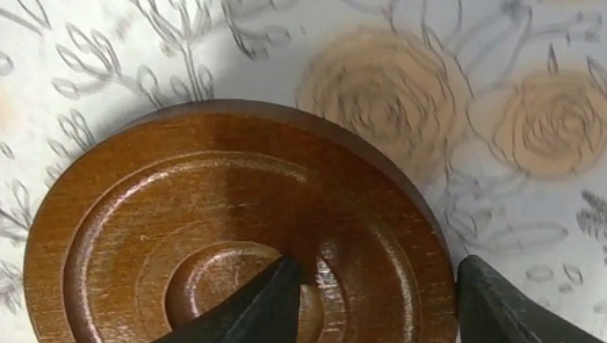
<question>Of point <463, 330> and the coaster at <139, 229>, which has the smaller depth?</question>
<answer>point <463, 330></answer>
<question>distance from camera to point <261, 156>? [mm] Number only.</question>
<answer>138</answer>
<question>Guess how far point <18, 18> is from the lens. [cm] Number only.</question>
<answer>14.1</answer>
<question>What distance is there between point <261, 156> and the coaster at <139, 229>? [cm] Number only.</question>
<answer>3.7</answer>
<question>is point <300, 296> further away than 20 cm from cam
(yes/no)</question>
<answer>no</answer>
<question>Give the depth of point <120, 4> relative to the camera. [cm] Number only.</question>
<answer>13.6</answer>
